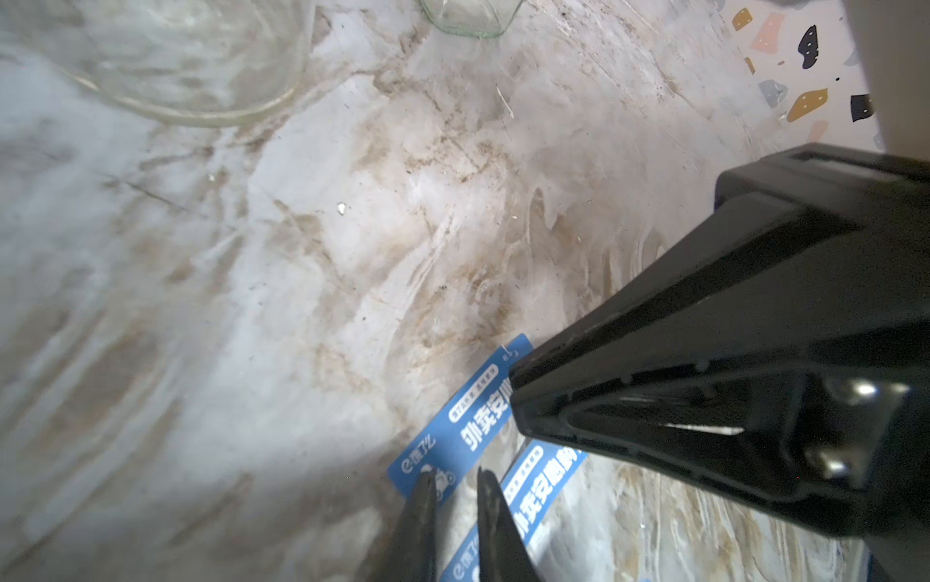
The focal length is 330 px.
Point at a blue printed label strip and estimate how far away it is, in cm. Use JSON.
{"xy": [450, 445], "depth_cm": 10.4}
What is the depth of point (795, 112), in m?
0.449
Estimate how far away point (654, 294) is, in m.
0.084
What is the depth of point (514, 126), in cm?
16.7
